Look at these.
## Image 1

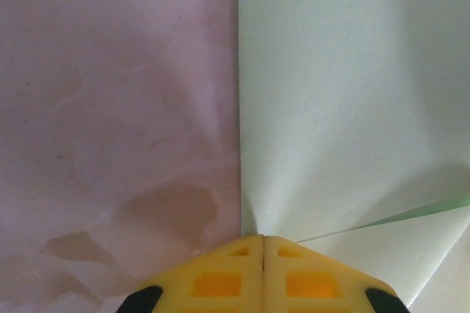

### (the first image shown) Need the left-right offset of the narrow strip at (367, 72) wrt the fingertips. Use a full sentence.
To line the gripper up with the narrow strip at (367, 72), it needs to move 3.0 centimeters right.

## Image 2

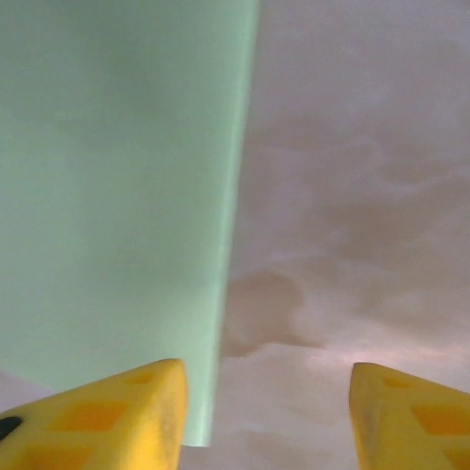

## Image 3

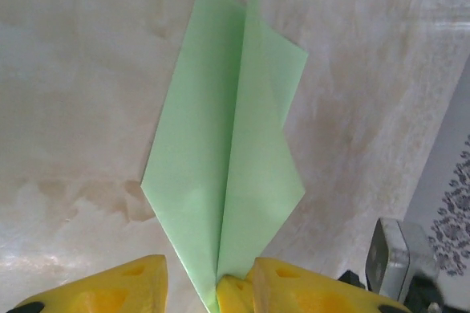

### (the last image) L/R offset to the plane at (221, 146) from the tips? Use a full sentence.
Centering the tool tip on the plane at (221, 146) calls for a sideways translation of 0.6 centimeters right.

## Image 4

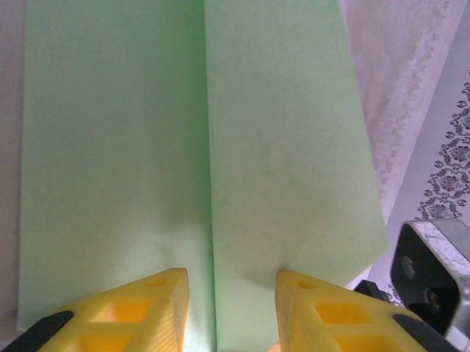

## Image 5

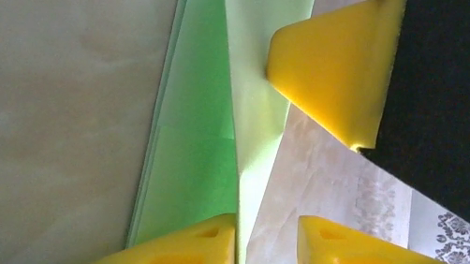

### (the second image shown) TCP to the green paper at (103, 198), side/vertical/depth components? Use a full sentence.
The hand-frame displacement from the fingertips to the green paper at (103, 198) is 5.3 centimeters left, 3.0 centimeters up and 4.7 centimeters forward.

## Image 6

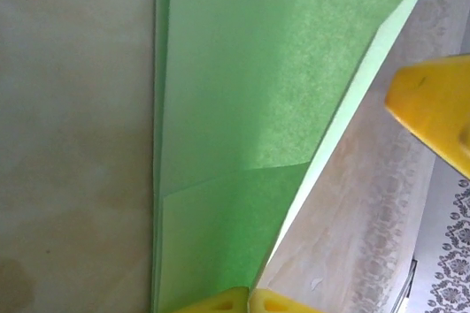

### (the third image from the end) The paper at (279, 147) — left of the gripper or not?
No.

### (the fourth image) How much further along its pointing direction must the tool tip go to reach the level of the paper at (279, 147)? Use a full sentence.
The forward offset of the paper at (279, 147) from the gripper's fingertips along the tool axis is 3.0 centimeters.

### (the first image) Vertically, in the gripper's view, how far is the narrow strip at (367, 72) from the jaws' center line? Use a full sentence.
In end-effector coordinates, the vertical delta from the gripper's pointing axis to the narrow strip at (367, 72) is 4.6 centimeters up.

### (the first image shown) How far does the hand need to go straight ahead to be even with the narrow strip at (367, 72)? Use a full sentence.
Moving straight along its axis, the tool tip reaches the level of the narrow strip at (367, 72) after 2.4 centimeters.

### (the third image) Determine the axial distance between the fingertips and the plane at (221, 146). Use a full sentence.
The gripper's remaining advance to be level with the plane at (221, 146) is 9.6 centimeters.

